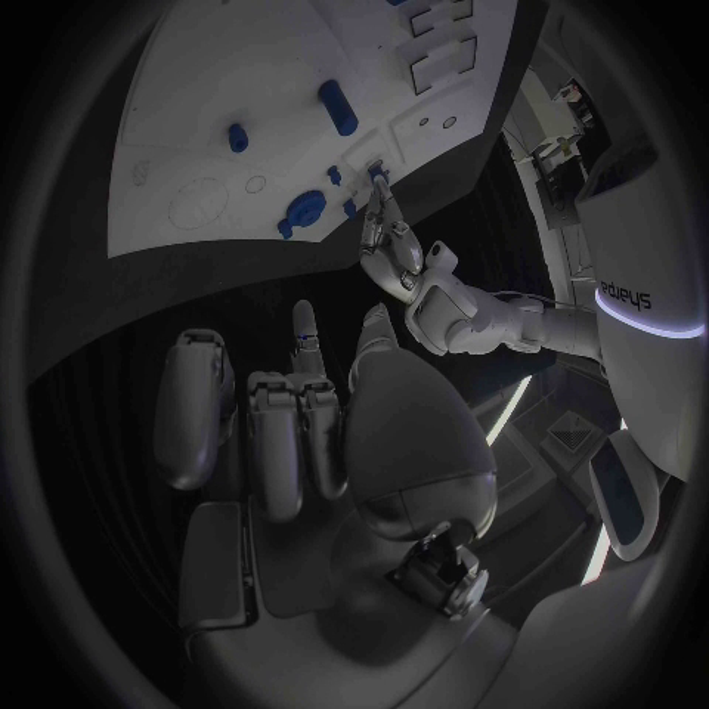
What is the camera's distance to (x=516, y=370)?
1.080 meters

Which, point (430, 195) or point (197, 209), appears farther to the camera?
point (430, 195)

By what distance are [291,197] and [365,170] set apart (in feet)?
0.356

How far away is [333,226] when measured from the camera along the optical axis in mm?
391

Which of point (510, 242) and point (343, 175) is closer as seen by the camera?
point (343, 175)

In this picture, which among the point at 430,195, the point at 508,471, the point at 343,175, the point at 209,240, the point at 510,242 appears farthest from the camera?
the point at 508,471

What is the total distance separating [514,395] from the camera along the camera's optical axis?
1433mm

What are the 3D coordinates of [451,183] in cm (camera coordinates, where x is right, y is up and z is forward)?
(28.2, 38.1, 43.2)

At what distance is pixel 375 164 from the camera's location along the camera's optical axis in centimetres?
23.0

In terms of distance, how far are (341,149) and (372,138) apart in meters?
0.038

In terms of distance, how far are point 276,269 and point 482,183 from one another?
1633 millimetres

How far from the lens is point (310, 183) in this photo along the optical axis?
22.2 cm

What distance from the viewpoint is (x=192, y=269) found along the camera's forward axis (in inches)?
8.91

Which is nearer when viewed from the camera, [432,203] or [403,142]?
[403,142]

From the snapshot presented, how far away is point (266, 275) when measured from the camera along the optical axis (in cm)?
43.0

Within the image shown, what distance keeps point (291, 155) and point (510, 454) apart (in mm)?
2817

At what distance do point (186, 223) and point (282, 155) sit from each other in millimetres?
116

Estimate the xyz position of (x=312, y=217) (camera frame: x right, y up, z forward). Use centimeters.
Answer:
(-5.6, 16.3, 26.6)

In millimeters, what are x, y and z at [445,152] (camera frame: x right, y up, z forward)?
(176, 299, 269)

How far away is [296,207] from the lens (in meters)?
0.236

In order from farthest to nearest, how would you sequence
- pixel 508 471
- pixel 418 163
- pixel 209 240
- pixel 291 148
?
pixel 508 471 → pixel 418 163 → pixel 209 240 → pixel 291 148

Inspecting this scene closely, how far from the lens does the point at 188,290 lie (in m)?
0.261

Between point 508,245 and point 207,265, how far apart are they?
173.9 centimetres
